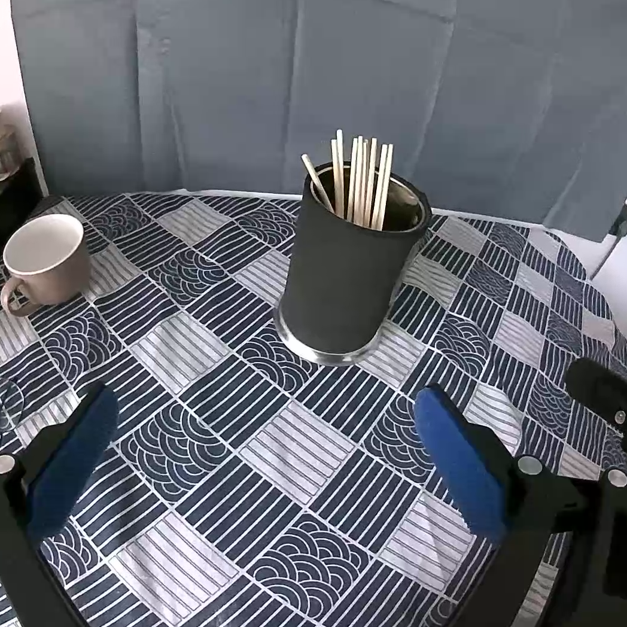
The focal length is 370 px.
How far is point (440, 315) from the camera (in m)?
0.409
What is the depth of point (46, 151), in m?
0.472
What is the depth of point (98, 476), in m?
0.255
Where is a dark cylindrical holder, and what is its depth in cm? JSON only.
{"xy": [347, 268], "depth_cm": 27.7}
